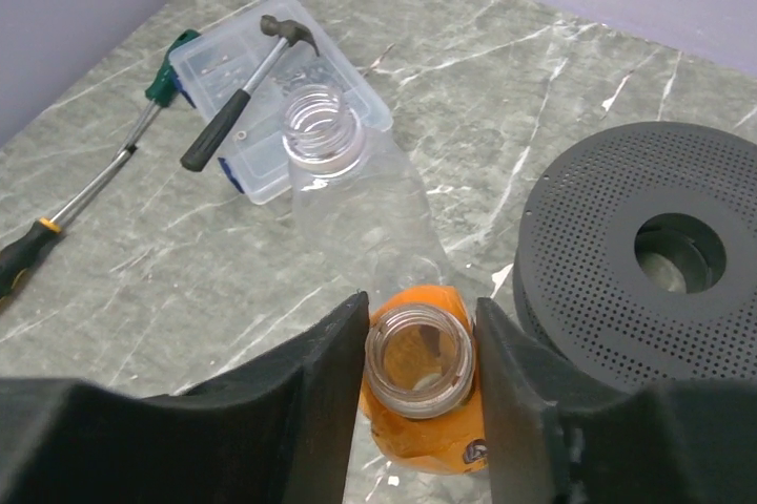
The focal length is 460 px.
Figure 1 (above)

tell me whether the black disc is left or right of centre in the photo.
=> right
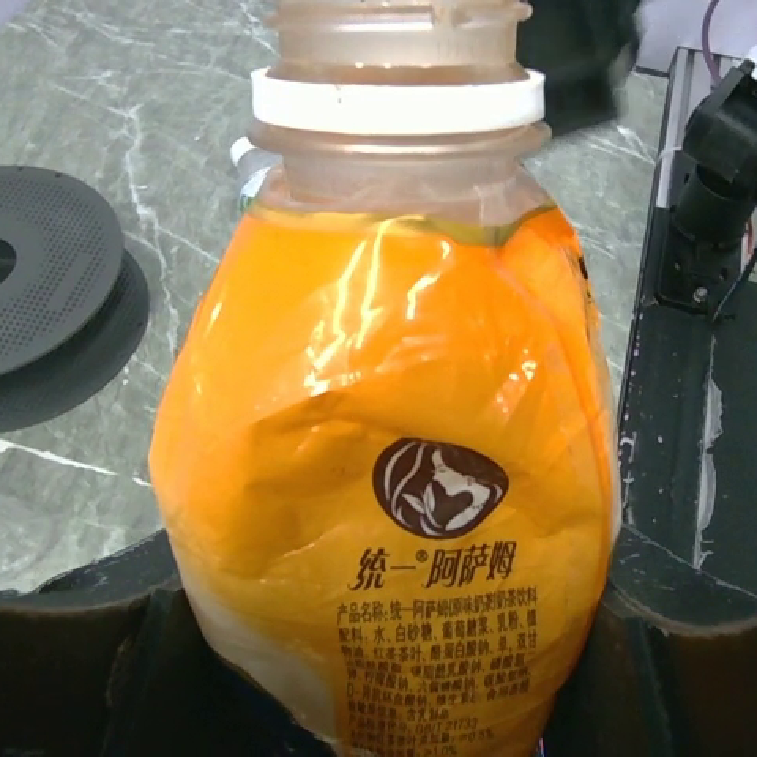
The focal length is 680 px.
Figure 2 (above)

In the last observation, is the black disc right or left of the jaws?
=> left
